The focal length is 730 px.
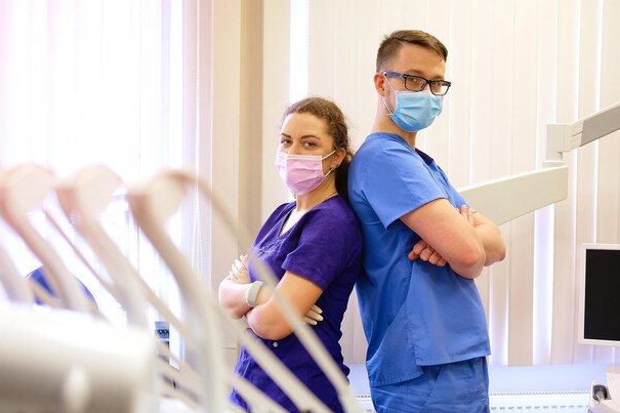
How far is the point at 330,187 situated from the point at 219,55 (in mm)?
1031

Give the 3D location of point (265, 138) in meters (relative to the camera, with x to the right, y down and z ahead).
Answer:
(-0.16, -0.24, 2.61)

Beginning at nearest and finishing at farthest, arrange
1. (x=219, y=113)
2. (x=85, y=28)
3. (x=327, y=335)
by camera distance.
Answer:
1. (x=327, y=335)
2. (x=85, y=28)
3. (x=219, y=113)

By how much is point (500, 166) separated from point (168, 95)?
124cm

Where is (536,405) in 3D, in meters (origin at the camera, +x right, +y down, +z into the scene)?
(0.85, 0.75, 2.73)

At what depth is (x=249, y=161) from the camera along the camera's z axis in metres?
2.67

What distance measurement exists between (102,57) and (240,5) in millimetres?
757

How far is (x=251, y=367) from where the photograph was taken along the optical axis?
1496 millimetres

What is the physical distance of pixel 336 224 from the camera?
1.51 meters

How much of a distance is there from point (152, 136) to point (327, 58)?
0.75m

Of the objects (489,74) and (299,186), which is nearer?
(299,186)

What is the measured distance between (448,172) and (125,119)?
1.21 meters

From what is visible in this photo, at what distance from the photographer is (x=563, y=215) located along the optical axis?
2.75 m

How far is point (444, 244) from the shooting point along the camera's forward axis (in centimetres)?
145

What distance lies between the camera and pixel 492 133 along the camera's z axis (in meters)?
2.70

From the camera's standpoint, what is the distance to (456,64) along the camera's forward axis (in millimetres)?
2684

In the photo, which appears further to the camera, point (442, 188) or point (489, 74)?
point (489, 74)

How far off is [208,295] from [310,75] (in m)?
2.35

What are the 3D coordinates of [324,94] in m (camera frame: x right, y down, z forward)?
(0.05, -0.40, 2.62)

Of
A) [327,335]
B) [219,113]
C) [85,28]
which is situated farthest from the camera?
[219,113]

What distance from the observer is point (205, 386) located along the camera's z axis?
0.31 meters

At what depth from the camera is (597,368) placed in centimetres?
287
